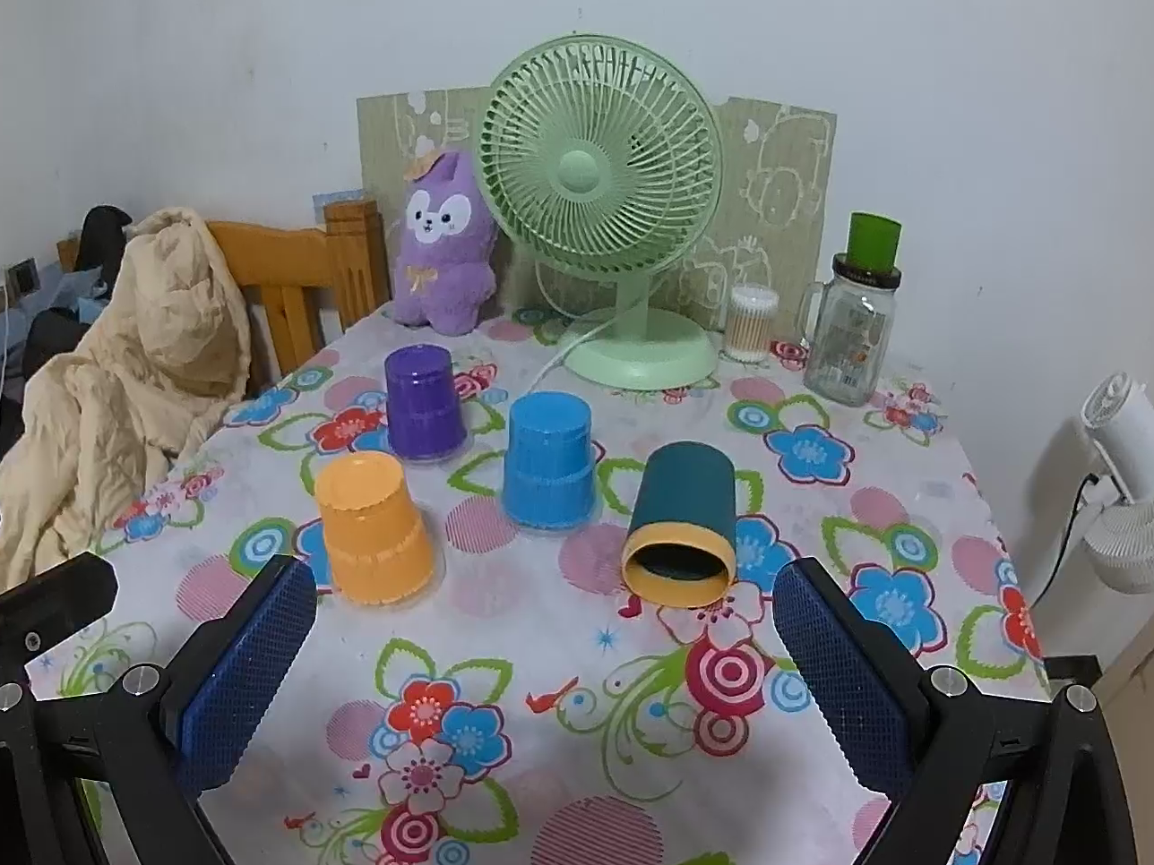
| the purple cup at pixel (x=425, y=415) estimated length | 3.6 inches |
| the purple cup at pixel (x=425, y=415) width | 2.2 inches |
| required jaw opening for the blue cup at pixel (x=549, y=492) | 2.3 inches |
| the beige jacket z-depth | 28.3 inches |
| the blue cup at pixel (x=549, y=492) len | 3.6 inches |
